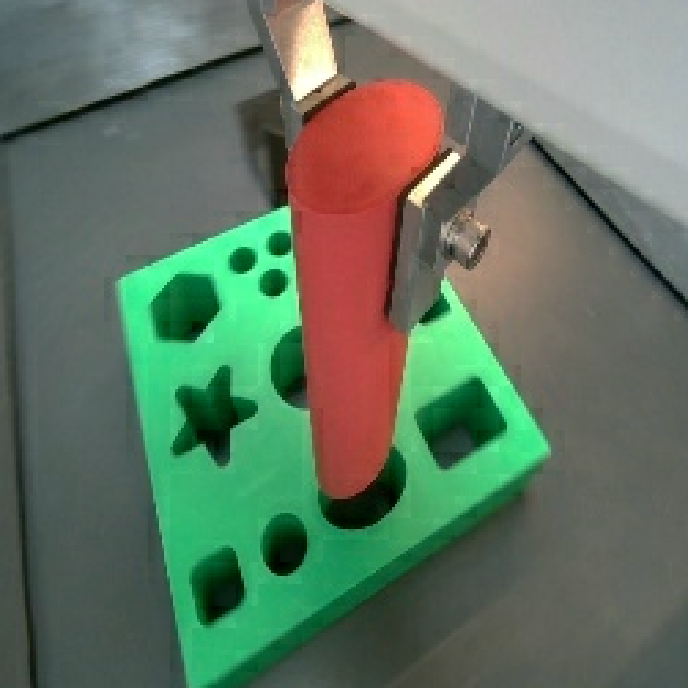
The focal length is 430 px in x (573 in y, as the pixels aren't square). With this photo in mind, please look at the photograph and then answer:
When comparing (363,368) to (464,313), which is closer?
(363,368)

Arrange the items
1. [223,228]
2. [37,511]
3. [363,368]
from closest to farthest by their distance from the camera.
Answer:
[363,368], [37,511], [223,228]

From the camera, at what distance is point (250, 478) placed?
25.8 cm

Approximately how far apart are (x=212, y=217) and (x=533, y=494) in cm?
34.1

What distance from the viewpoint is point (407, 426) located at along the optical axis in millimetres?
274

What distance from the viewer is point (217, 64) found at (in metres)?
0.550

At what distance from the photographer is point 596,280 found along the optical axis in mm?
392

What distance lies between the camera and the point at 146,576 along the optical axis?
0.916 ft

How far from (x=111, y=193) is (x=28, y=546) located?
0.274 m

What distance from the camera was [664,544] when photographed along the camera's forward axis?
0.954ft

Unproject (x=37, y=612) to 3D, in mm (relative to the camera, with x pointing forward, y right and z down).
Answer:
(269, -197, 129)

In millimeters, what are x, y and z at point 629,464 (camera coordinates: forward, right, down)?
(316, 210, 67)

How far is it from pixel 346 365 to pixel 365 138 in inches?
2.35

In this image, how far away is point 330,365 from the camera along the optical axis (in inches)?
6.12

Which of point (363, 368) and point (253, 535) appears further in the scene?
point (253, 535)

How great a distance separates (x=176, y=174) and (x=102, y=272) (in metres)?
0.116

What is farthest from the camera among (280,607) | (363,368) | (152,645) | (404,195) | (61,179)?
(61,179)

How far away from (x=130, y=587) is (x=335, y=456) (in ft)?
0.584

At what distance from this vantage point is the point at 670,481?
12.22 inches

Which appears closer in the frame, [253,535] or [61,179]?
[253,535]

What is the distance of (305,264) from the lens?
0.426 ft

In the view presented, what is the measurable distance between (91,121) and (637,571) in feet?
2.030

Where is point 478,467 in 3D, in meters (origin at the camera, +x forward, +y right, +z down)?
(0.263, 0.082, 0.057)
